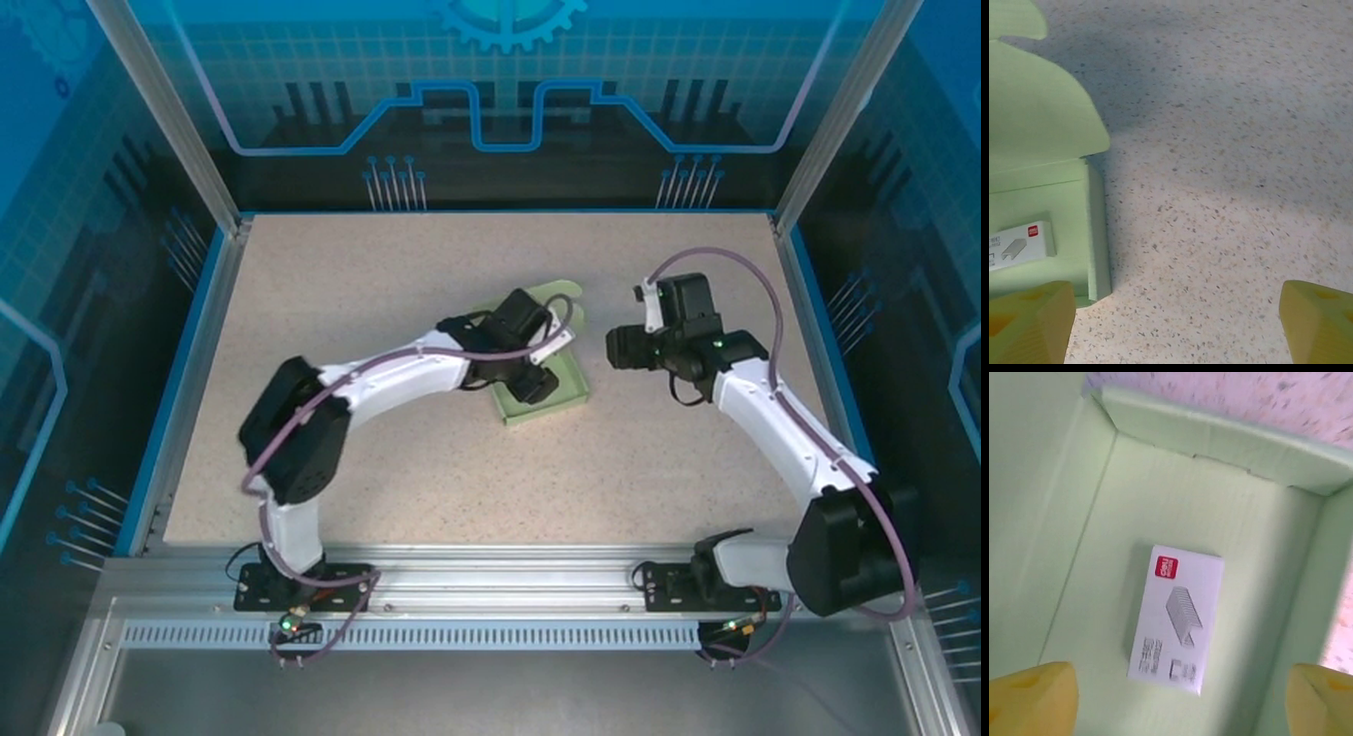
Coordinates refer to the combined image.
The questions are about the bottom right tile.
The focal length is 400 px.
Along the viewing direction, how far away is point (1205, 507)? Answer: Depth: 18.1 cm.
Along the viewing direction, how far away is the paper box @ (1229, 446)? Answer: Depth: 15.8 cm.
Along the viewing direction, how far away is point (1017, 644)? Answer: Depth: 16.0 cm.
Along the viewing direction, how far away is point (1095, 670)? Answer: Depth: 18.0 cm.
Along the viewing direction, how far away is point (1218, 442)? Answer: Depth: 15.8 cm.
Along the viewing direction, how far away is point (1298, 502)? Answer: Depth: 17.8 cm.
